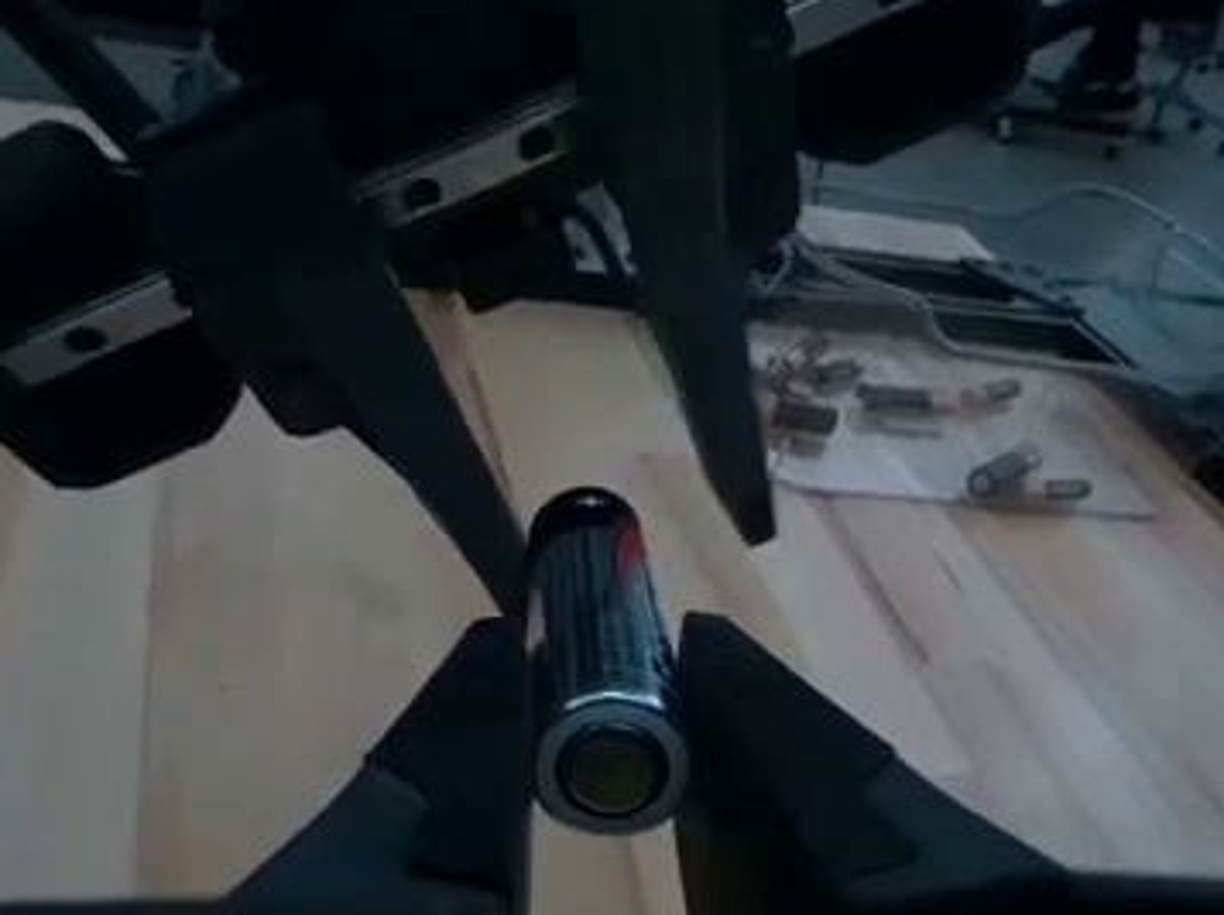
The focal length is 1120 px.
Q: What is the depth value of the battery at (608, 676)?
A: 9.2 centimeters.
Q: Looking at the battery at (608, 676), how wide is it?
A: Around 1.2 centimeters, I'd say.
